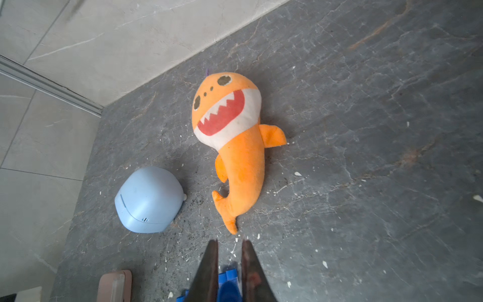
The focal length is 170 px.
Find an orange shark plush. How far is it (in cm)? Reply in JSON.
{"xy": [227, 103], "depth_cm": 23.1}
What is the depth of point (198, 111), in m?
0.260
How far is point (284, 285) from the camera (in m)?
0.214
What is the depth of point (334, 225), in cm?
20.6
